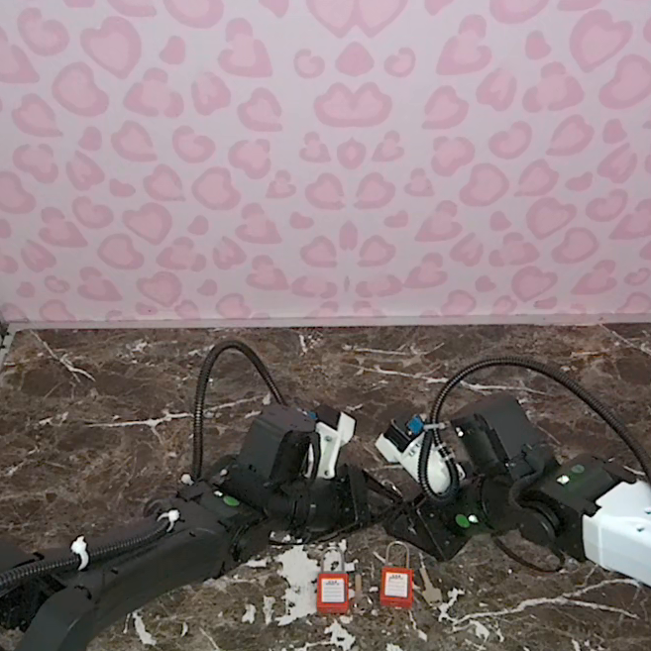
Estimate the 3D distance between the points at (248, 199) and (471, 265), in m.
0.37
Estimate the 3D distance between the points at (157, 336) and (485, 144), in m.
0.59
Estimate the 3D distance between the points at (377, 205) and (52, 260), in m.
0.51
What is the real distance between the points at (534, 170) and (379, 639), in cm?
67.9
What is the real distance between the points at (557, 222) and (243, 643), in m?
0.76
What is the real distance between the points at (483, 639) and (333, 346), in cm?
51.5
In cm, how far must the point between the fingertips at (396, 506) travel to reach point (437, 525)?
11.3
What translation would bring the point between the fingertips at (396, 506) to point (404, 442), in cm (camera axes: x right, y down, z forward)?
-0.4, -8.2, -10.2
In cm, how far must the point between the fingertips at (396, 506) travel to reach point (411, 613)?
15.7
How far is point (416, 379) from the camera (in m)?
1.15
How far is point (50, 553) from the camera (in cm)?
51.7
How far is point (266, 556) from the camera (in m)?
0.96
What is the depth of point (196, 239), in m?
1.14
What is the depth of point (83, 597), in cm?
48.0
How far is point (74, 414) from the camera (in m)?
1.12
